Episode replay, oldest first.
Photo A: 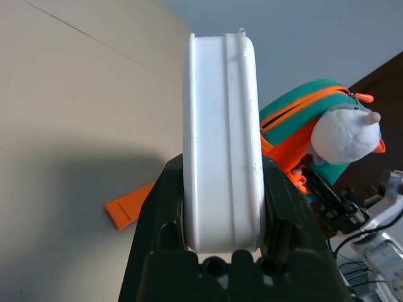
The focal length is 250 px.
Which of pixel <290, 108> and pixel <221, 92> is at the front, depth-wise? pixel <221, 92>
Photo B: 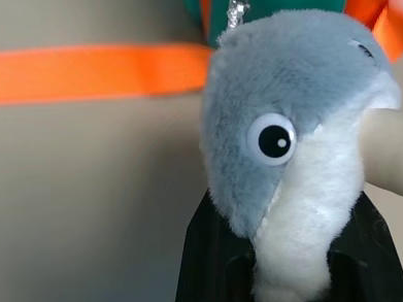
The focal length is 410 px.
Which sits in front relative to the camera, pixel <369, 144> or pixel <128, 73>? pixel <369, 144>
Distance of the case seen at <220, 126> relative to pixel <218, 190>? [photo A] 2.3 centimetres
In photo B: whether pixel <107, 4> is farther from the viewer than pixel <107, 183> yes
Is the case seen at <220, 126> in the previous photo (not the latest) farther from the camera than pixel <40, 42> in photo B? no
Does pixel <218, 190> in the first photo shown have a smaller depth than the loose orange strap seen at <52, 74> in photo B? yes
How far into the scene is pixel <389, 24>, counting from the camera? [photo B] 16.7 centimetres
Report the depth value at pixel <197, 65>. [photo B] 21.0 centimetres
